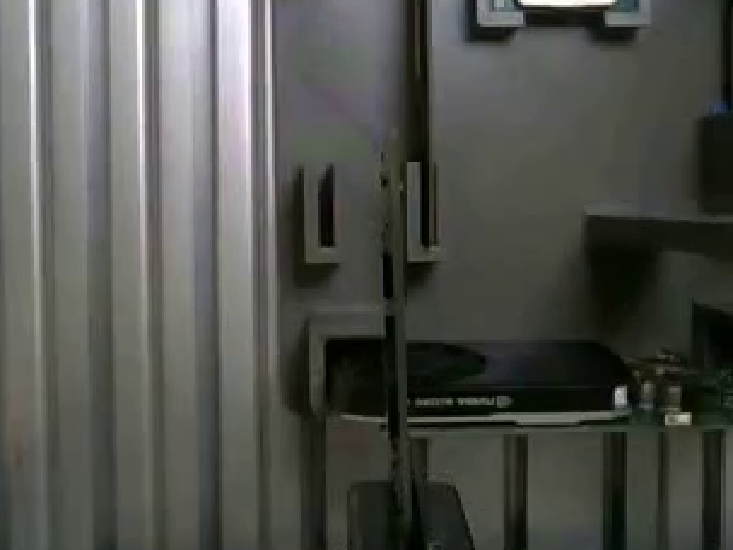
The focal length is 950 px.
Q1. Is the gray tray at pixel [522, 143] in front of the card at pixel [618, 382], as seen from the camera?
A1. no

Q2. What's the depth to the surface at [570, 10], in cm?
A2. 35.0 centimetres

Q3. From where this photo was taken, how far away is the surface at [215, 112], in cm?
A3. 35.5 centimetres

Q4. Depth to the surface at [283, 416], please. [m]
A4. 0.366 metres

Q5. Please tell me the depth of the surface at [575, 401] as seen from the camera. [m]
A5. 0.291 metres

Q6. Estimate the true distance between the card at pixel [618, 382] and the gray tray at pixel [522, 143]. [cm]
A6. 10.6 centimetres

